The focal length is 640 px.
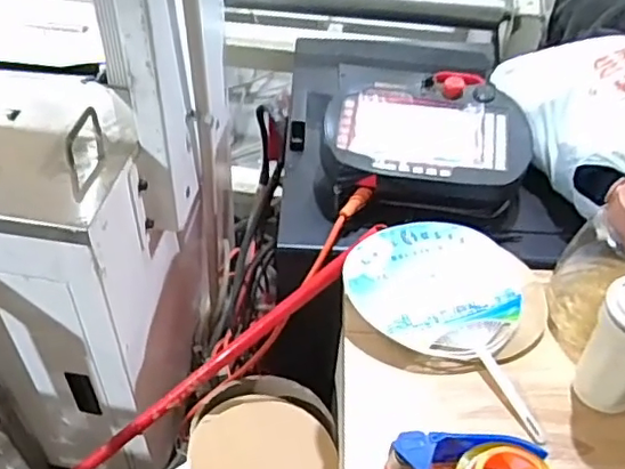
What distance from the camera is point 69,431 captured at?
3.548 ft

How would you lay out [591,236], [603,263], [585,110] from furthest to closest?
[585,110] > [603,263] > [591,236]

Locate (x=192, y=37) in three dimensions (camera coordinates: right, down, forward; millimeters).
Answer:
(-152, -235, 834)

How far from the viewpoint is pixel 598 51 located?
102.6 centimetres

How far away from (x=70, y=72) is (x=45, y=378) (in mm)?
455

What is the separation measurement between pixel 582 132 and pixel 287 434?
0.565m

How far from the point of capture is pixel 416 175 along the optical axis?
35.10 inches

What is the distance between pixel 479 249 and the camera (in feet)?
2.871

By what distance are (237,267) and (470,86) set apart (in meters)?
0.547

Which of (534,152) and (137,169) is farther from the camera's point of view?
(534,152)

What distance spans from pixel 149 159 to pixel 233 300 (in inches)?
18.00

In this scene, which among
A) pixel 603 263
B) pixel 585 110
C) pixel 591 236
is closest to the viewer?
pixel 591 236

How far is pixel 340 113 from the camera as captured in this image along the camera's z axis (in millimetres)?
976

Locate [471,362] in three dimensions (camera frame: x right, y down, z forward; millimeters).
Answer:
(185, 154, 762)

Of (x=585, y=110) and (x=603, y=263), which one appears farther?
(x=585, y=110)

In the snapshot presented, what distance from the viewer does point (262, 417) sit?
0.904 metres

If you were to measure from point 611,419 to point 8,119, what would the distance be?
2.710 feet

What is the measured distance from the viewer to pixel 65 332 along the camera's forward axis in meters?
0.853

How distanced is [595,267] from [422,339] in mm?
261

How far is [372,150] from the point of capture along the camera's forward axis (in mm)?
928

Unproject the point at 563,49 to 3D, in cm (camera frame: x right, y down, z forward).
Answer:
(36.4, -26.0, 105.3)

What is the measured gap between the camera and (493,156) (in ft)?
3.026
